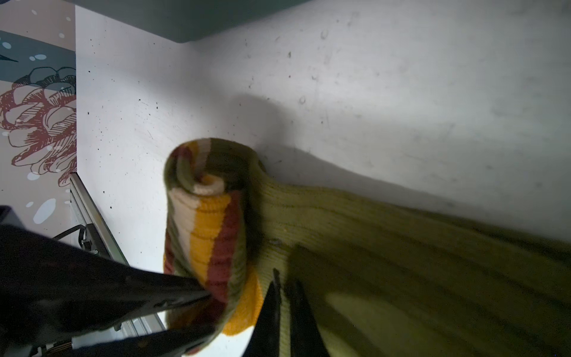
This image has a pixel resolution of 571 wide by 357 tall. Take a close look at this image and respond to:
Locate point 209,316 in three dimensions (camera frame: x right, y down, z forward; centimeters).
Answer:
(-3.5, 6.2, 9.4)

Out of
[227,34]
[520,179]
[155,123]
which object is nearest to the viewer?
[520,179]

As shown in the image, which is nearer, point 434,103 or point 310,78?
point 434,103

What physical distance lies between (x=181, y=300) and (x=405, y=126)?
11.8 cm

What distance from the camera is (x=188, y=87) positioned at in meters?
0.156

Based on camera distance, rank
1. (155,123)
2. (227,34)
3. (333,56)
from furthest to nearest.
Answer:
(155,123) > (227,34) > (333,56)

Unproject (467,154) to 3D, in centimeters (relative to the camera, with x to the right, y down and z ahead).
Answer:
(5.8, -0.6, 6.3)

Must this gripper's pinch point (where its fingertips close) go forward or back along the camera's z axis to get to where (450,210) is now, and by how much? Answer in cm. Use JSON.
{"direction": "back", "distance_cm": 2.6}

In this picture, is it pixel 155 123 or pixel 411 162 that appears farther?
pixel 155 123

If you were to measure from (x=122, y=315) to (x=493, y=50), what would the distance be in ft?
0.546

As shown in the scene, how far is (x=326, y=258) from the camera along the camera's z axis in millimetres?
91

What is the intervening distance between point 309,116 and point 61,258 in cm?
10.6

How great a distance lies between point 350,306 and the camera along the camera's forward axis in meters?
0.084

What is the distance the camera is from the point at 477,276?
6.2 centimetres

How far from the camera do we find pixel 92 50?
0.320 m

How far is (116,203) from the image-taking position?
0.296 meters

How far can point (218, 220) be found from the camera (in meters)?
0.077

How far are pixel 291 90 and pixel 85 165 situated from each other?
1.690 feet

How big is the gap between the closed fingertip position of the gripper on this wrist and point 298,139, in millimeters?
68

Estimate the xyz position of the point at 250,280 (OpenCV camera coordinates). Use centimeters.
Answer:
(-1.8, 5.4, 10.9)

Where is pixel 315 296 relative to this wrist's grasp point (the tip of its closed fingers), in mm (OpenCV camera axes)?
(15, 2, -1)

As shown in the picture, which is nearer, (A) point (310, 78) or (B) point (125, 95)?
(A) point (310, 78)

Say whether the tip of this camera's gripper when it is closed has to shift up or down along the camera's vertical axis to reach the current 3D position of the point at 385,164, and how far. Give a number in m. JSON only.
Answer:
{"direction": "up", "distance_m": 0.054}

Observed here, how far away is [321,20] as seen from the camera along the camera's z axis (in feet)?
0.286

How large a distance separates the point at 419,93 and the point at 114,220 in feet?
1.302

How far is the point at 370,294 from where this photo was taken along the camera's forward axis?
0.261ft

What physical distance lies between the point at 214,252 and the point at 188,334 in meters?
0.033
